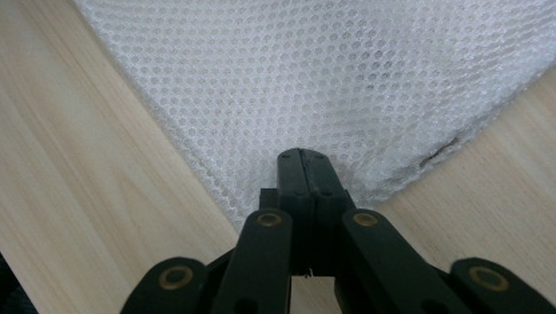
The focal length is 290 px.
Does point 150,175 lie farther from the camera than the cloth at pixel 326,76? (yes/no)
Yes
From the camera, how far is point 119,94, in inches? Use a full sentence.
Measured from the camera, point 119,94 is 4.9 inches away.
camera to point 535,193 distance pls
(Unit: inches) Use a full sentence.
Point 535,193 sits 4.1 inches from the camera.
